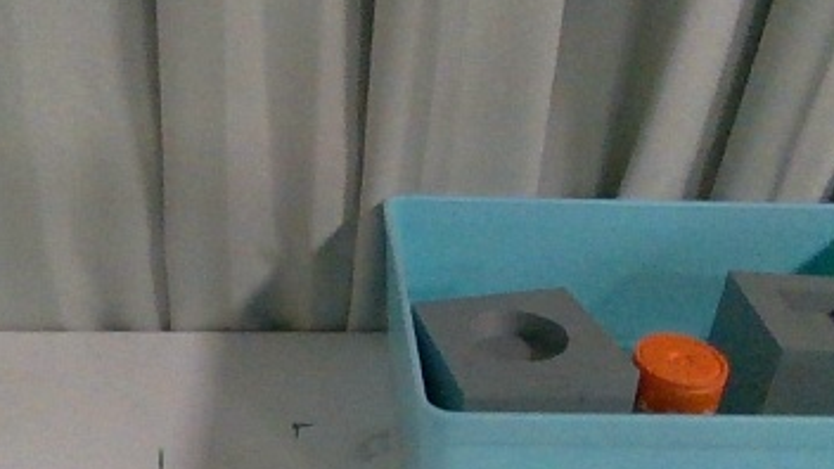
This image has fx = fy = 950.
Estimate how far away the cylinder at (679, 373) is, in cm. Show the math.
Physical size ≈ 4.1 cm
Endpoints: (640, 373), (728, 373)
Size in pixels = 728 - 640 = 88 px
Distance from the camera = focal length · physical size / size in pixels = 950 · 4.1 / 88 = 44.3 cm
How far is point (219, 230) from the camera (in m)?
0.599
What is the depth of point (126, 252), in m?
0.612
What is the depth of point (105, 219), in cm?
59.6
